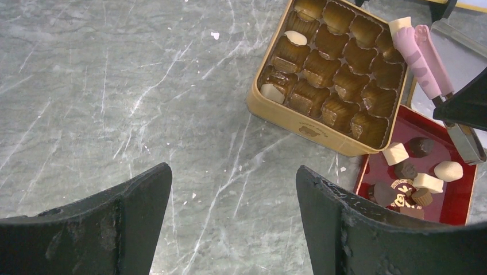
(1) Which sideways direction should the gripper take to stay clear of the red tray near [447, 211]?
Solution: left
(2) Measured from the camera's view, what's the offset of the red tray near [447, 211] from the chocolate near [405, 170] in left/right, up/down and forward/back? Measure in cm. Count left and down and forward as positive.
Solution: (-7.4, 6.3, 1.7)
